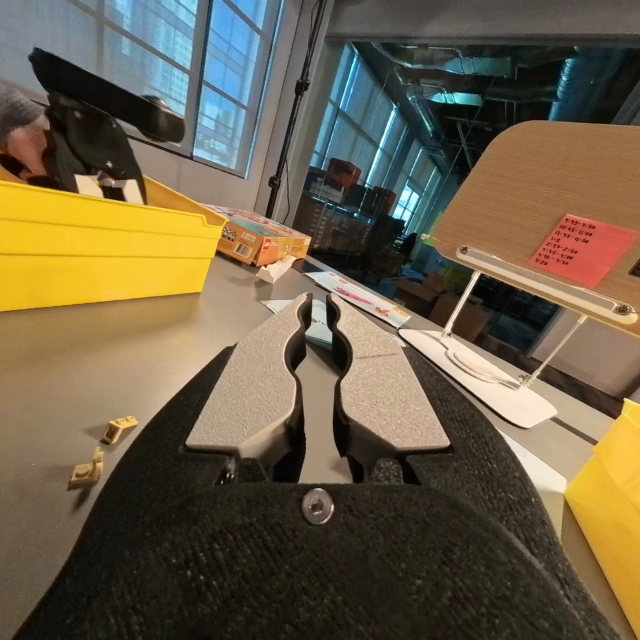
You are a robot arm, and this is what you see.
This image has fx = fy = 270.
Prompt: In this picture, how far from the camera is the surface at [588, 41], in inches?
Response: 74.8in

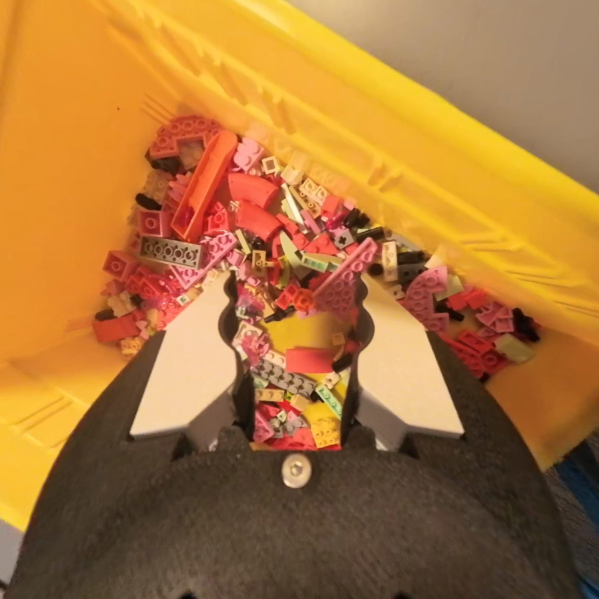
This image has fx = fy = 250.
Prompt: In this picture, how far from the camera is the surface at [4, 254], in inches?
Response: 4.9in

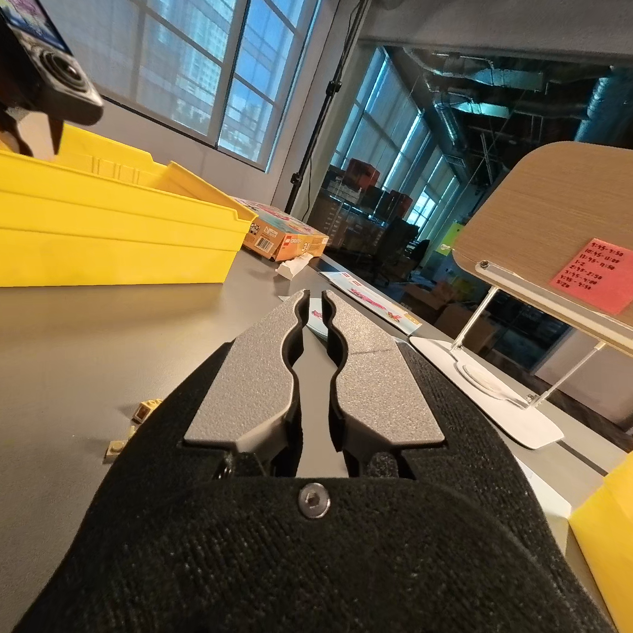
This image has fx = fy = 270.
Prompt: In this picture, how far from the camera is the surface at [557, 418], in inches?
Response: 17.9in

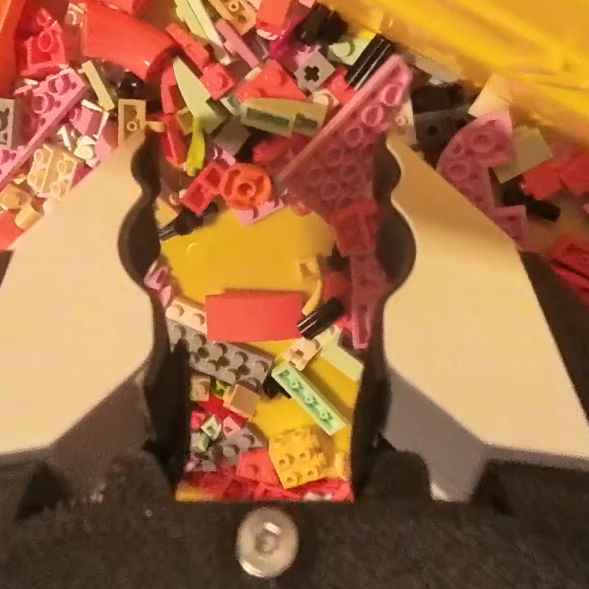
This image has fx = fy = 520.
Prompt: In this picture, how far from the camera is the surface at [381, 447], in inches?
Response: 7.2in

